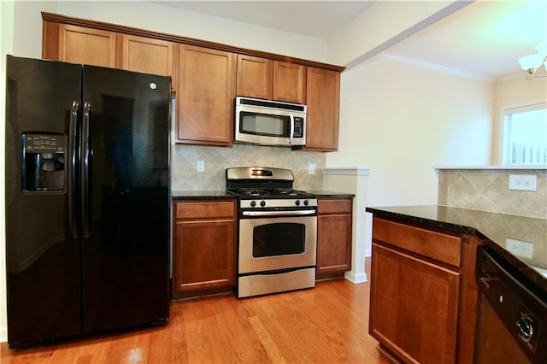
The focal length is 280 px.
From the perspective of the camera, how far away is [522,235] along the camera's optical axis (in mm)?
1129

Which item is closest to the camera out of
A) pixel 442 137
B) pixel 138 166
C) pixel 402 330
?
pixel 402 330

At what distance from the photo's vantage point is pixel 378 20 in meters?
2.59

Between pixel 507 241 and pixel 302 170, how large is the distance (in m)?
2.45

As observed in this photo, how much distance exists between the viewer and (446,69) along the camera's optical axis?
4160 millimetres

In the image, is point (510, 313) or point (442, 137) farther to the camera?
point (442, 137)

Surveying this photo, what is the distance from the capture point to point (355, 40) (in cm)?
291

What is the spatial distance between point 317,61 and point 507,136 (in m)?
3.51

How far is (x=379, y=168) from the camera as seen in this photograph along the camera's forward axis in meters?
3.81

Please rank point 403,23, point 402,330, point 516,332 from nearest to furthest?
point 516,332, point 402,330, point 403,23

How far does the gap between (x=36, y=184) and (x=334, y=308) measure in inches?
90.1

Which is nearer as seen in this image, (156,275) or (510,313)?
(510,313)

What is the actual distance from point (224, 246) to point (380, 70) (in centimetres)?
304

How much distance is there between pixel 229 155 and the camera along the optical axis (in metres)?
3.06

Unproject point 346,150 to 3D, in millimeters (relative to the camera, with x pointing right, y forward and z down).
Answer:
(933, 3607, -398)

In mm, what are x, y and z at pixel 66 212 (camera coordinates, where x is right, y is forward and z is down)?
(-1269, 1730, 186)

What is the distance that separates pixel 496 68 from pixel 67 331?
19.0 feet

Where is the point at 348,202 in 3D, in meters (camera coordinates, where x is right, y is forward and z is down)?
(0.78, 2.94, 0.21)

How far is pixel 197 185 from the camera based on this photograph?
9.64ft

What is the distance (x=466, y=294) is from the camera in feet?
4.13

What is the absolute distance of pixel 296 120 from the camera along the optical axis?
2.92m

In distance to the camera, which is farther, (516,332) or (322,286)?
(322,286)

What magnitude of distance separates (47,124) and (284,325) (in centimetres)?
204
